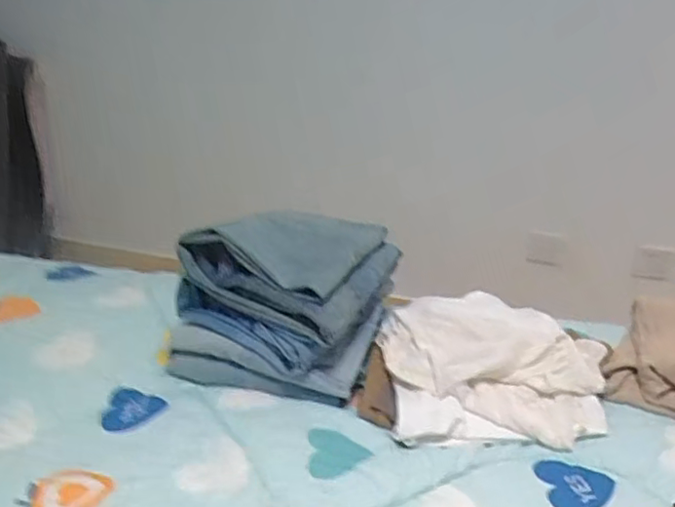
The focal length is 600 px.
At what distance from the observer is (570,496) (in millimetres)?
690

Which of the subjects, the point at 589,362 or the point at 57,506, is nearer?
the point at 57,506

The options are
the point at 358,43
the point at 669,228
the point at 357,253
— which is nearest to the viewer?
the point at 358,43

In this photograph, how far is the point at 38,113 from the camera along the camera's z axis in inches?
81.57

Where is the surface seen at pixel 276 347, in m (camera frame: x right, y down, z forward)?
(-0.086, 0.132, 0.846)

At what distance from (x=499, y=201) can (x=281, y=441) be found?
82.9 cm

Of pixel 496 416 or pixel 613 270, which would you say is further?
pixel 613 270

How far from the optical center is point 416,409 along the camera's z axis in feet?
2.568

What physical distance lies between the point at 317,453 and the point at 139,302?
437 mm

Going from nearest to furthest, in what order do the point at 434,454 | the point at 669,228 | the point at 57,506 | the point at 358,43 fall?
the point at 358,43 → the point at 57,506 → the point at 434,454 → the point at 669,228

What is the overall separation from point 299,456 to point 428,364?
21.0 centimetres

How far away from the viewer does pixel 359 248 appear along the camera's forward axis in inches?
35.99

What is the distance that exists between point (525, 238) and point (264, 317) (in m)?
0.883

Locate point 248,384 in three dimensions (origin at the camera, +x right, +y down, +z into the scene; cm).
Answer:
(-12.9, 19.1, 87.4)

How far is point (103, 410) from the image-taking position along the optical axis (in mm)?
831

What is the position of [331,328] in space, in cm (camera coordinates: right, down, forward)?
(-0.8, 9.9, 79.9)

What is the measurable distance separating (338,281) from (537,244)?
2.802ft

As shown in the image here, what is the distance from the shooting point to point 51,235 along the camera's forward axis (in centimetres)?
241.6

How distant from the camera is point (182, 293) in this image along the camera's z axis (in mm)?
902

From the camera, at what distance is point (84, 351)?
914mm

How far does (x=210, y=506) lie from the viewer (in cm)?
69.0

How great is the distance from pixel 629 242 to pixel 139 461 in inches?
53.86

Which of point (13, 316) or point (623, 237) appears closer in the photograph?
point (13, 316)
